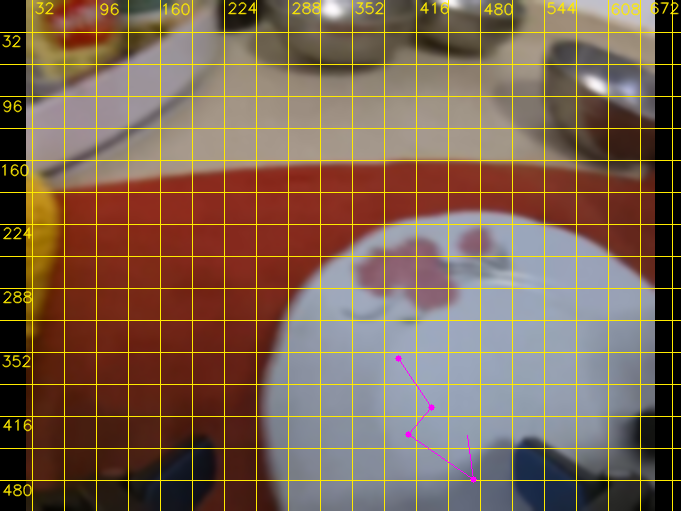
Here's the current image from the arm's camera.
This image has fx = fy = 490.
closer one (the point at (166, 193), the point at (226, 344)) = the point at (226, 344)
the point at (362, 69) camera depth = 14.1 inches
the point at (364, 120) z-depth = 12.0 inches
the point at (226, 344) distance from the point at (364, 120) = 7.1 inches
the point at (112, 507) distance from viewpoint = 2.9 inches
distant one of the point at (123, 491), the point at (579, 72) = the point at (579, 72)
